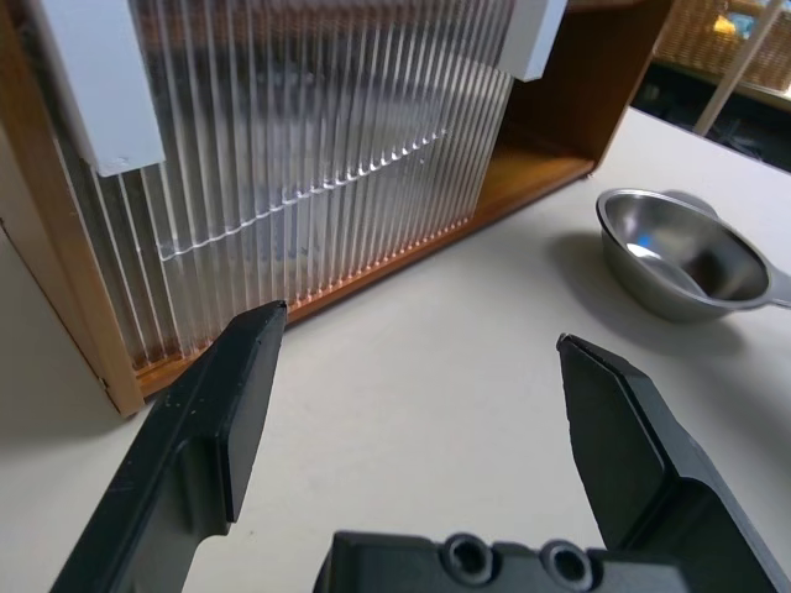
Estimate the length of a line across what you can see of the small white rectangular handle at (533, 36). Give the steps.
True size ≈ 2.5 cm
Endpoints: (508, 30), (552, 42)
Apparent size = √((552 − 508)² + (42 − 30)²) = 46 px
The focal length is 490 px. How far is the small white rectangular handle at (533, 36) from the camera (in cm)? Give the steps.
Depth = focal length × true size ÷ apparent size = 490 × 2.5 ÷ 46 = 26.6 cm
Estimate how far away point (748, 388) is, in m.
0.30
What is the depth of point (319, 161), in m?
0.22
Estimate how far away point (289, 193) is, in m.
0.22
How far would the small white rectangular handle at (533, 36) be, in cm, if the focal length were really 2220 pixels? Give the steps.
Depth = focal length × true size ÷ apparent size = 2220 × 2.5 ÷ 46 = 120.7 cm
